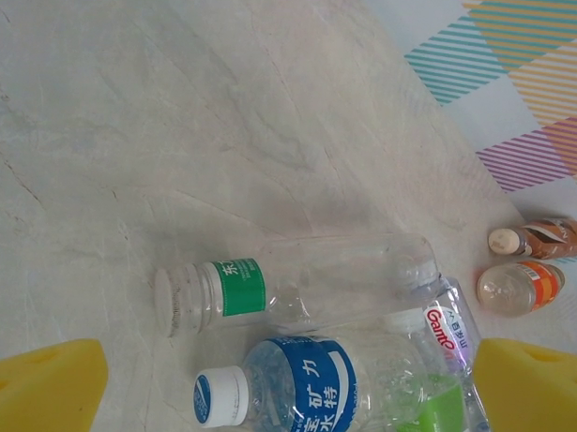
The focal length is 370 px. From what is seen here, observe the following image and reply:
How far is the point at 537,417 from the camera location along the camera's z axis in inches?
2.84

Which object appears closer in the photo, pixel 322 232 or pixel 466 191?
pixel 322 232

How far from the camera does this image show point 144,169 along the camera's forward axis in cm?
24.2

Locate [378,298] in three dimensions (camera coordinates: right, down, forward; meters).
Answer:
(0.066, 0.060, 0.269)

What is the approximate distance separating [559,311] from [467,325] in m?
0.36

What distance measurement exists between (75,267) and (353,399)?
0.18m

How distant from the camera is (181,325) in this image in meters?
0.20

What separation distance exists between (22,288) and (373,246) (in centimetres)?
23.5

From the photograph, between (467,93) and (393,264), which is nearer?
(393,264)

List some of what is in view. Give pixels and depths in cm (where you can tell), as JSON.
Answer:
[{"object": "blue-label bottle", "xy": [293, 388], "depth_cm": 20.2}, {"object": "green-label clear bottle", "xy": [293, 285]}]

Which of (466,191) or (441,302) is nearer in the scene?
(441,302)

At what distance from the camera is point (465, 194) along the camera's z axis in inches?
18.54

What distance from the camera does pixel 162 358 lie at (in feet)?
0.73

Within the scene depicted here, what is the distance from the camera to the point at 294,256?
23.4cm

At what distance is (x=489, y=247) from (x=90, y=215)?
0.46m

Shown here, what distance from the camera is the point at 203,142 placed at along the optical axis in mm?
271

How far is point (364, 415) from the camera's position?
22.7cm

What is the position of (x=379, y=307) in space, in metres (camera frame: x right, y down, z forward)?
(0.066, 0.067, 0.268)
